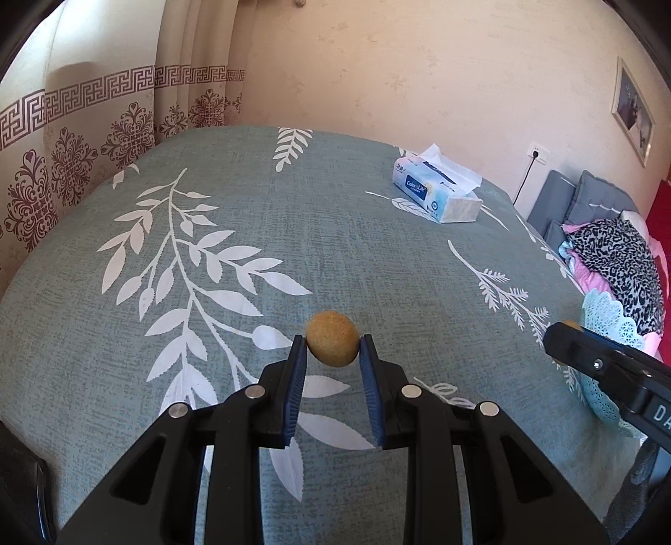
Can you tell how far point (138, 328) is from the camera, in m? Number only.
0.142
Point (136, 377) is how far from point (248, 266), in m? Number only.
0.127
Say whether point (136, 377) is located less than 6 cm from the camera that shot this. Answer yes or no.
no
